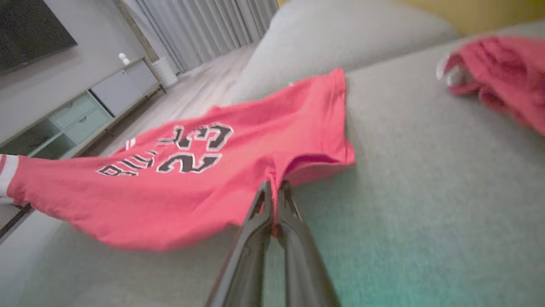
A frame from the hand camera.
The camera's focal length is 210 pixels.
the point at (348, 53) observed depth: 17.7 inches.
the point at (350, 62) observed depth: 17.4 inches.
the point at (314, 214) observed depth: 5.7 inches.
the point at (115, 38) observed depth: 101.3 inches.
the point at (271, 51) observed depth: 25.6 inches.
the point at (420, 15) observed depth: 18.2 inches.
